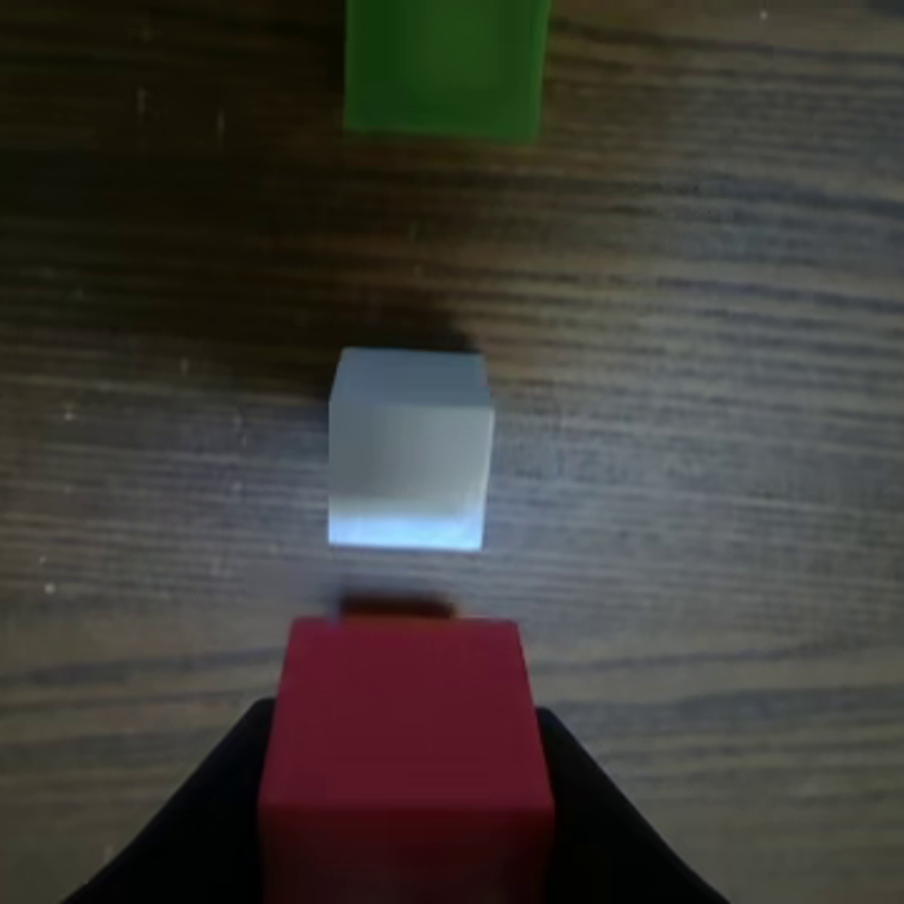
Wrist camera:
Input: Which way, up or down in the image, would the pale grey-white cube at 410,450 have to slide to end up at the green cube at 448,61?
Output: up
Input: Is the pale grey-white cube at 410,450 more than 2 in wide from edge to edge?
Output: no
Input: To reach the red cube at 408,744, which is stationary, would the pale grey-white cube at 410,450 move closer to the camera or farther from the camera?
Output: closer
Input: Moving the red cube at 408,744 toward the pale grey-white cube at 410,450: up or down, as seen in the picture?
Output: up
